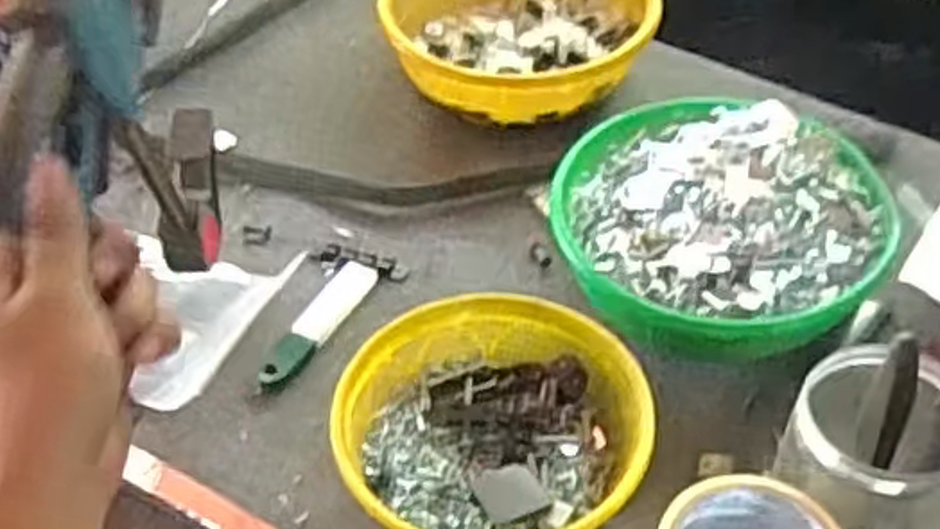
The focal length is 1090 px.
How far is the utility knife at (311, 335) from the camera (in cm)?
79.0
